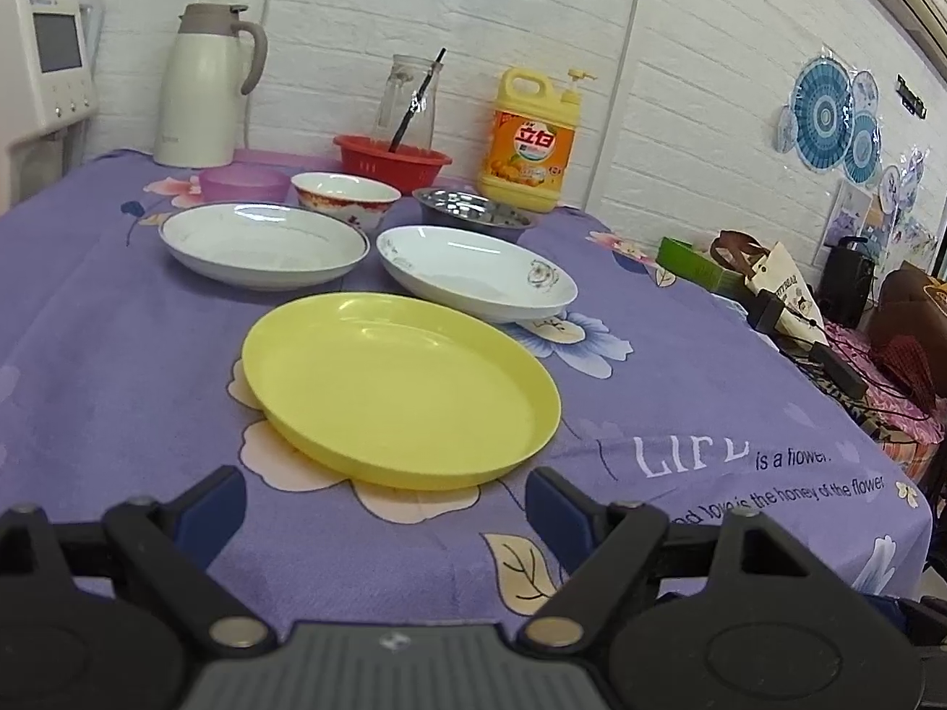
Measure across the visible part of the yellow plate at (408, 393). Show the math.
Actual size ≈ 17.6 cm
Edge pixels: (242, 355), (556, 429)
Size in the image = sqrt((556 - 242)^2 + (429 - 355)^2) = 323 px
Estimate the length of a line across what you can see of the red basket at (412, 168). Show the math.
Actual size ≈ 14.6 cm
Edge pixels: (342, 156), (437, 176)
Size in the image = sqrt((437 - 342)^2 + (176 - 156)^2) = 97 px
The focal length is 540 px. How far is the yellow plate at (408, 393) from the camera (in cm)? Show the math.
Depth = focal length * actual size / size in the image = 540 * 17.6 / 323 = 29.4 cm
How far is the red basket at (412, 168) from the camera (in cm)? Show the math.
Depth = focal length * actual size / size in the image = 540 * 14.6 / 97 = 81.3 cm
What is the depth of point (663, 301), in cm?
59.0
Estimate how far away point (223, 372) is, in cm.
29.6
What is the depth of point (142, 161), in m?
0.73
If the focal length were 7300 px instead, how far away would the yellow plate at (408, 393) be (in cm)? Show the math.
Depth = focal length * actual size / size in the image = 7300 * 17.6 / 323 = 397.8 cm
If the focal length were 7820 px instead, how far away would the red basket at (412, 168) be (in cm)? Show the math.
Depth = focal length * actual size / size in the image = 7820 * 14.6 / 97 = 1177.0 cm
